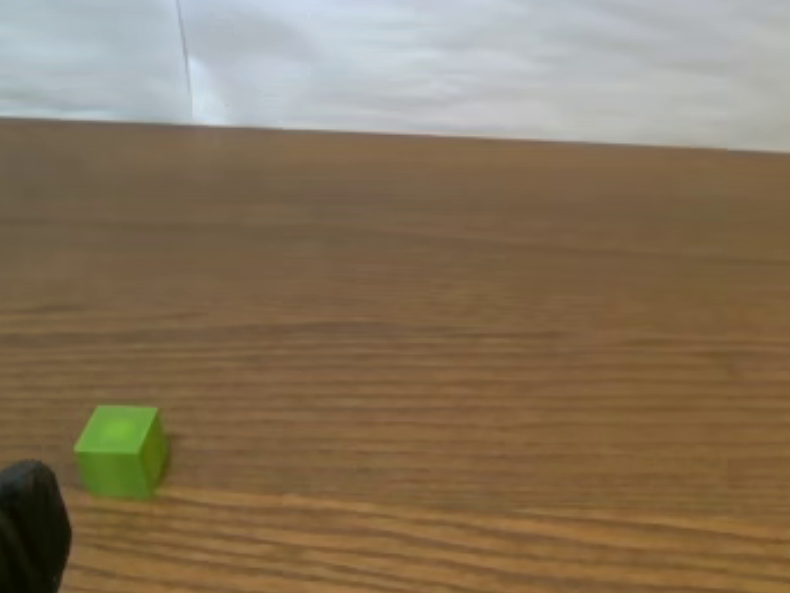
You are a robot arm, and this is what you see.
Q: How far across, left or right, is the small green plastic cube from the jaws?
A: 12.4 cm to the left or so.
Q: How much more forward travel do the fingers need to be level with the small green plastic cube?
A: It's 15.7 cm.
